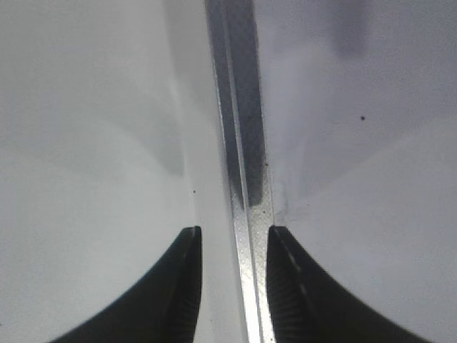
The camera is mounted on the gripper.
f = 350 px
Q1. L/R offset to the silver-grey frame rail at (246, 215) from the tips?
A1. From here, 0.5 centimetres to the right.

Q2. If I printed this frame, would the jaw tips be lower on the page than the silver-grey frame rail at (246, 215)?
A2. Yes.

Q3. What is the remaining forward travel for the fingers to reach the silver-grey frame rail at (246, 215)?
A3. I'd say 4.0 centimetres.

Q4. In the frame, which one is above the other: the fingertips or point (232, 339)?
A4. In the frame, the fingertips are above point (232, 339).

